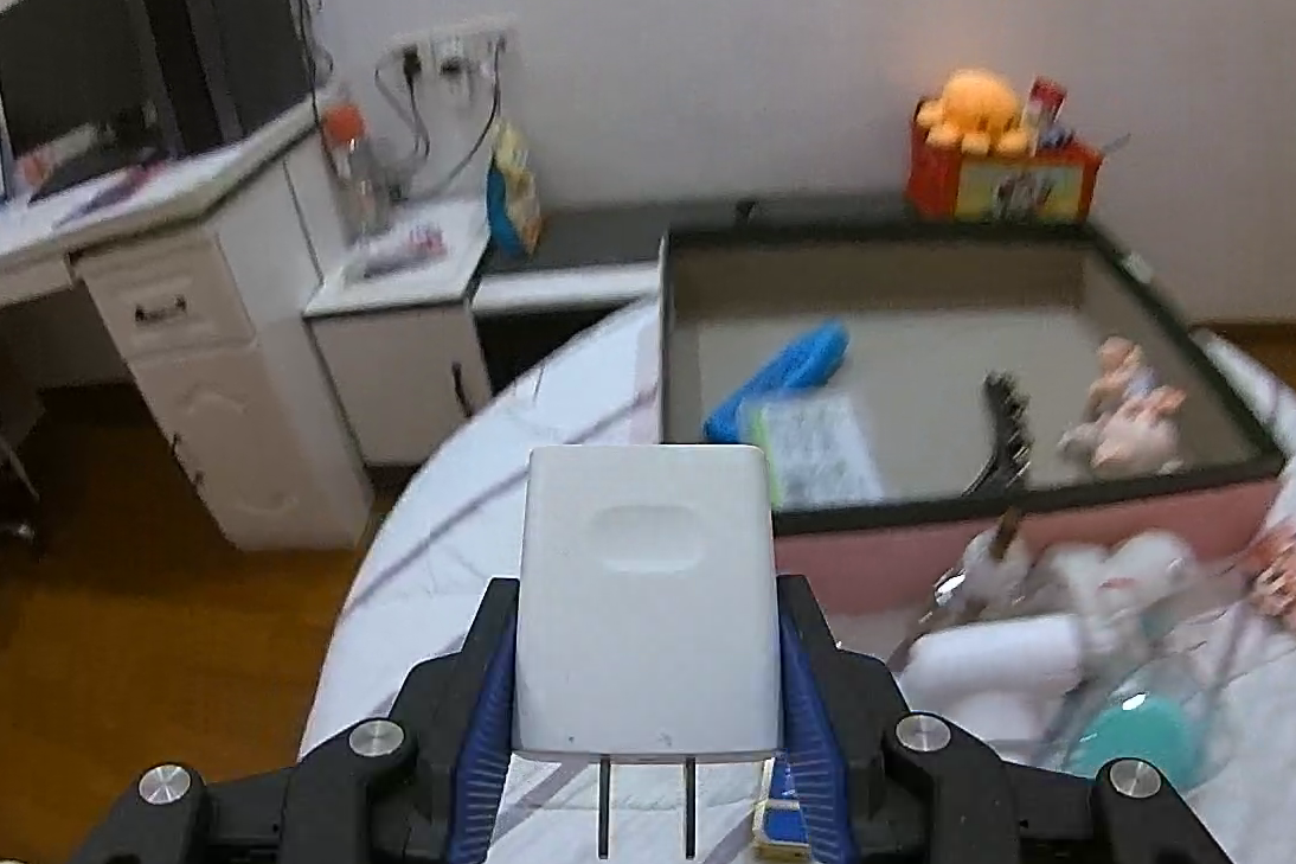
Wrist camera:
I'm wondering whether the white charger block at (647, 562) is less wide than 5 cm. Yes or no? yes
Could you estimate how far the white charger block at (647, 562) is from the camera? 10.5 cm
